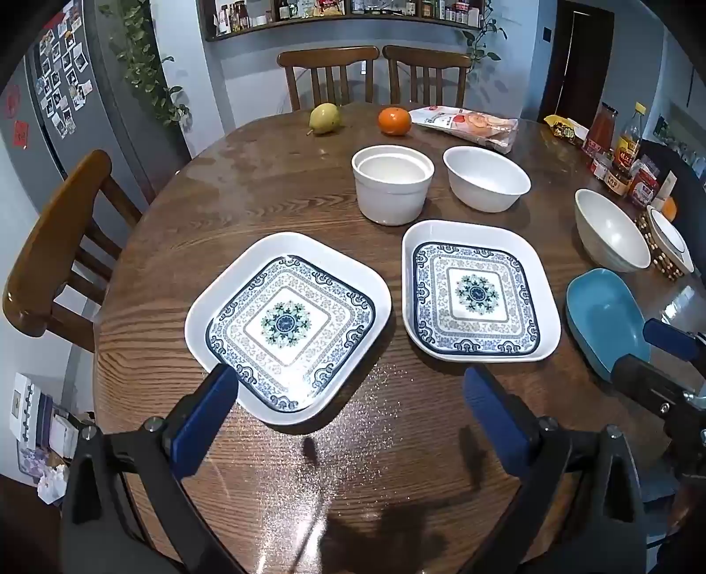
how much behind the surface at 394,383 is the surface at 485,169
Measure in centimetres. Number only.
13.1

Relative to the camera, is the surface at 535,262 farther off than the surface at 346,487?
Yes

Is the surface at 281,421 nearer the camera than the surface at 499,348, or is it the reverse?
surface at 281,421

